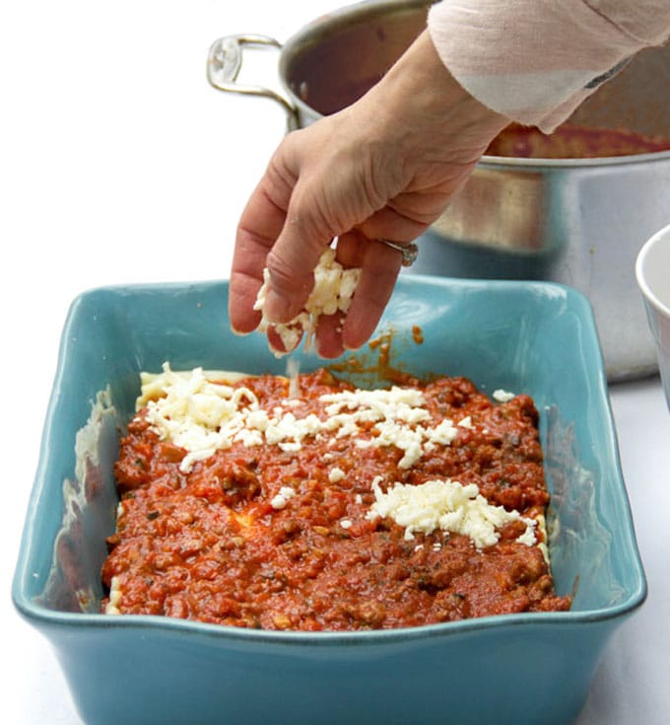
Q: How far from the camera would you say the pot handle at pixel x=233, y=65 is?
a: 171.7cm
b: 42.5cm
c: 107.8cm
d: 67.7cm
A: c
